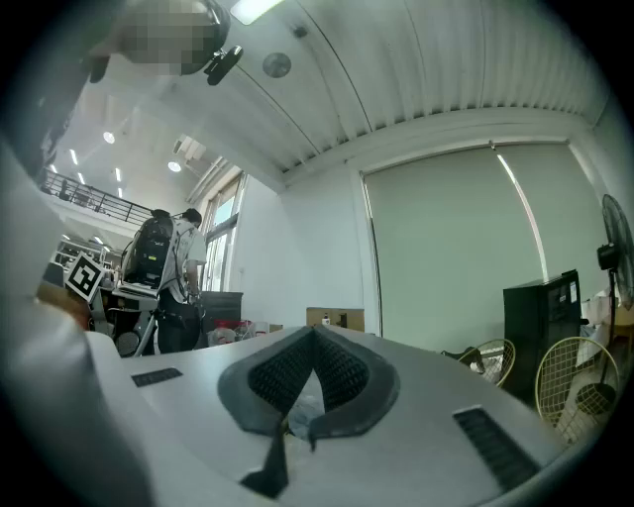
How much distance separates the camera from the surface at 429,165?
1.31m
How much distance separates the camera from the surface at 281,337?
0.09m
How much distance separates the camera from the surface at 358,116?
1.28m
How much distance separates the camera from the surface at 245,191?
2.97m
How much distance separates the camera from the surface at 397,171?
1.50m
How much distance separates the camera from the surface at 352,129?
1.45m
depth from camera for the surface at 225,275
3.03m
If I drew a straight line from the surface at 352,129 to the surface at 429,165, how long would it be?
0.99m
